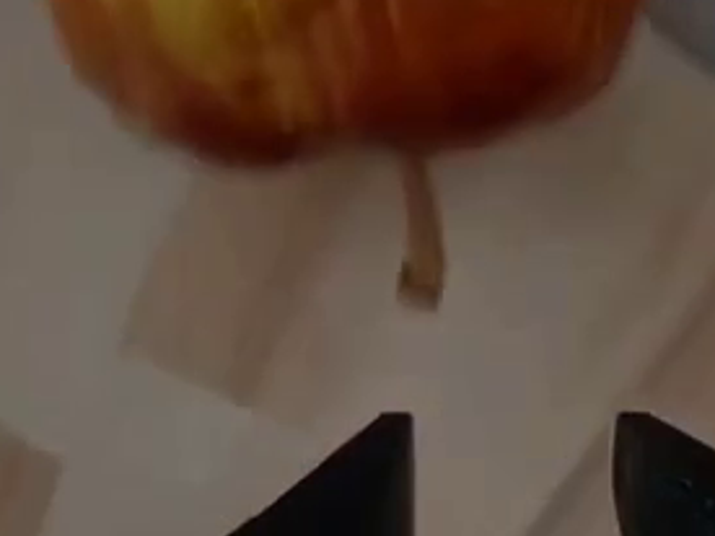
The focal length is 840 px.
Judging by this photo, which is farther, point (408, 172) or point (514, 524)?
point (514, 524)

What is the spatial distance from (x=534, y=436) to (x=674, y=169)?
5.9cm

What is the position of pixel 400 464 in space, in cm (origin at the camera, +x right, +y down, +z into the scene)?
(0.5, 2.1, 8.9)

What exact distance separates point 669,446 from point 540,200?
6.9 cm

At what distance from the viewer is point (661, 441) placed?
9.0 cm

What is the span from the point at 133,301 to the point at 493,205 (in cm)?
7.0

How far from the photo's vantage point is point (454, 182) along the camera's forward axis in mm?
149

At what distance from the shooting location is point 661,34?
0.14m

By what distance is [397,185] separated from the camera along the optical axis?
0.15 m

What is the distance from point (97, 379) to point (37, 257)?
2.6 centimetres

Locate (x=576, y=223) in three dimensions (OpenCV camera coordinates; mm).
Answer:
(40, -8, 150)

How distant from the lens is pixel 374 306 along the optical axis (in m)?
0.16

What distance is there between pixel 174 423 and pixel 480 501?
0.06 meters

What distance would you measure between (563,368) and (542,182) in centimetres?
3.8

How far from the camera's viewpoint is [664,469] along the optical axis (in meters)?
0.08

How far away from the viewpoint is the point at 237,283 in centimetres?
15.9

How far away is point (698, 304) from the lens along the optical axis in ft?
0.50

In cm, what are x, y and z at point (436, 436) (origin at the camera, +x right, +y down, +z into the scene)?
(1.6, 3.4, 16.7)

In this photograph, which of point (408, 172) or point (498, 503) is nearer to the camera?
point (408, 172)

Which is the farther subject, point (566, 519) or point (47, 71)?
point (566, 519)

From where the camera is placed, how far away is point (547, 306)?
0.510ft
